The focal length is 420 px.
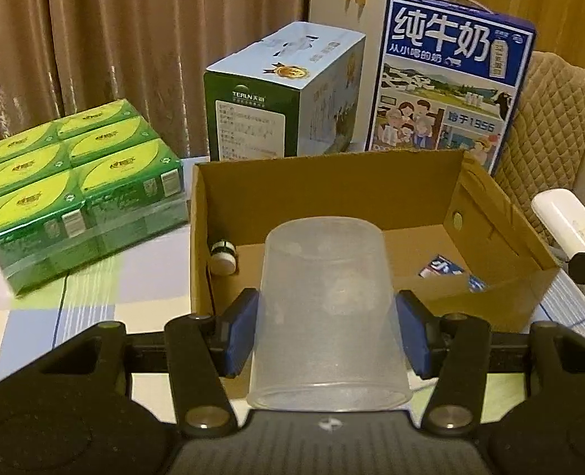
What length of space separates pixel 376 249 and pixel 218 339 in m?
0.071

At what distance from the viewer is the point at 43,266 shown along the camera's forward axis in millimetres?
433

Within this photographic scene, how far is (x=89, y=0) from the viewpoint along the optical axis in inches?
41.22

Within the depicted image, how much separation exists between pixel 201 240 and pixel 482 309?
261mm

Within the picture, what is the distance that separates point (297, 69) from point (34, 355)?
1.471 feet

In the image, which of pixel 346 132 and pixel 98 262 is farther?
pixel 346 132

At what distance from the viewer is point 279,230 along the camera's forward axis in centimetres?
16.2

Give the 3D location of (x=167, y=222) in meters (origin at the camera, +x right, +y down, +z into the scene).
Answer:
(-0.163, -0.017, 0.523)

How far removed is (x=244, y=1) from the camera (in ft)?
3.939

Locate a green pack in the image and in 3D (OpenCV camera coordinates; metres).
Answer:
[79, 189], at (-0.252, -0.051, 0.442)

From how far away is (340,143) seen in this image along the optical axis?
0.638m

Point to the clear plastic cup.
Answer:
(327,316)

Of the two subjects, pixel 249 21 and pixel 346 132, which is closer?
pixel 346 132

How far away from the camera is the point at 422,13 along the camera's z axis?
504 millimetres

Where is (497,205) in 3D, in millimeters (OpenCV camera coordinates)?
(229, -33, 424)

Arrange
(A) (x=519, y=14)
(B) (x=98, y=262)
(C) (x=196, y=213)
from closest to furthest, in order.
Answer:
1. (C) (x=196, y=213)
2. (B) (x=98, y=262)
3. (A) (x=519, y=14)

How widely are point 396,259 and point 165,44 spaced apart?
3.697ft

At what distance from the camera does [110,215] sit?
18.10 inches

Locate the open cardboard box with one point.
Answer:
(502, 289)

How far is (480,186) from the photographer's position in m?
0.449
